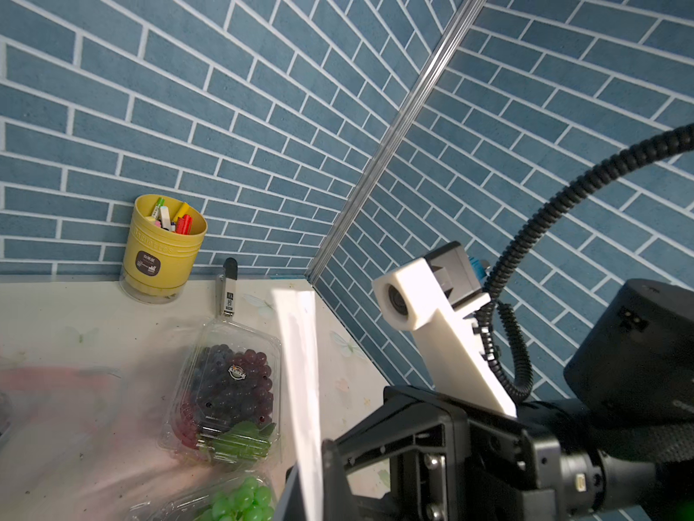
**Question:** If I'm looking through this camera, how far away is pixel column 71, row 321 (centimetres)? Reply in plain English.
**Answer:** Estimated at 39.9 cm.

**Question:** Tell me how far into the scene pixel column 21, row 187 sits, measured from the camera. Use centimetres. Reply in plain English.
**Answer:** Estimated at 36.7 cm.

**Question:** How much distance separates the camera from pixel column 54, row 286 (centimetres)? Reply in plain English.
**Answer:** The depth is 42.4 cm.

